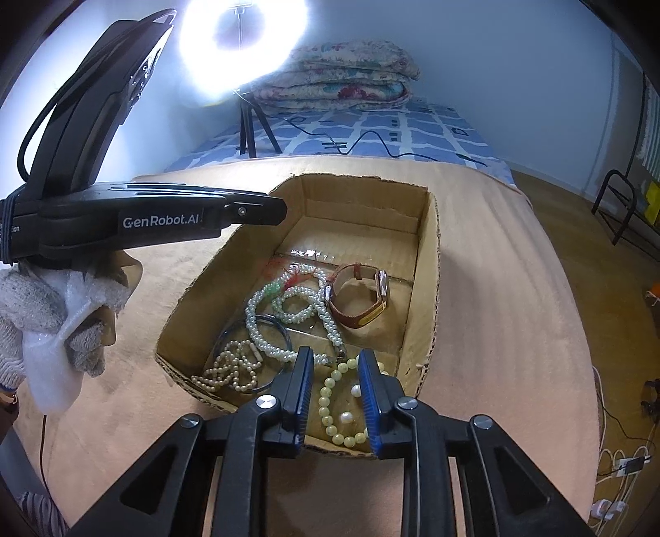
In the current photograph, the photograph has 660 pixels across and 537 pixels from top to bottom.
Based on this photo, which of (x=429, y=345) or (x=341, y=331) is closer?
(x=429, y=345)

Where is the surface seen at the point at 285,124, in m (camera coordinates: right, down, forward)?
(-0.158, -0.567, 0.744)

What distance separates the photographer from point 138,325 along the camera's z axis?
0.237 metres

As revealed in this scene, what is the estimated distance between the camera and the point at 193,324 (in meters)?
0.181

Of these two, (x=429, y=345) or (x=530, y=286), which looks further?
(x=530, y=286)

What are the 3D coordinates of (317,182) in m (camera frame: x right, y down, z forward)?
(-0.016, -0.128, 0.293)

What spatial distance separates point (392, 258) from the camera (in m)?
0.264

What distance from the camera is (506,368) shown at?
7.04 inches

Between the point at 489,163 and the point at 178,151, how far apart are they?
969 millimetres

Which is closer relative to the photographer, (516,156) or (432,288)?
(432,288)

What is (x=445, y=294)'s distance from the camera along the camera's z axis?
0.772 ft

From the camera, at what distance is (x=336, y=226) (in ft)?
1.010

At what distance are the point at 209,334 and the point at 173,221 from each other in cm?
14.4

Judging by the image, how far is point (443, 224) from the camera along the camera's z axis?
0.306 meters

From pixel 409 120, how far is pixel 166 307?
36.11 inches

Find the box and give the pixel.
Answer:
[431, 264]

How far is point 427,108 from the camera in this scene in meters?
0.964

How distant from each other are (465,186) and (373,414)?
42.6 cm
